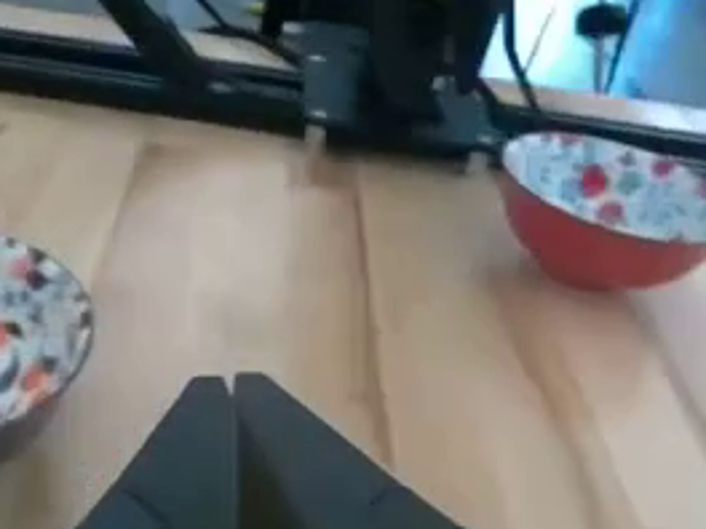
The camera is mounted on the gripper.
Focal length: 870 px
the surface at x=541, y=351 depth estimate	45 cm.
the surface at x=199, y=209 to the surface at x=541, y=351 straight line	19 cm.
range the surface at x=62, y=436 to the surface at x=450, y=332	20 cm.
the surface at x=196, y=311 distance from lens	41 cm.
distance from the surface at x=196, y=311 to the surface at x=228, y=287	3 cm.
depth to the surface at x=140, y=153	53 cm.
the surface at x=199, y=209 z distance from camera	49 cm.
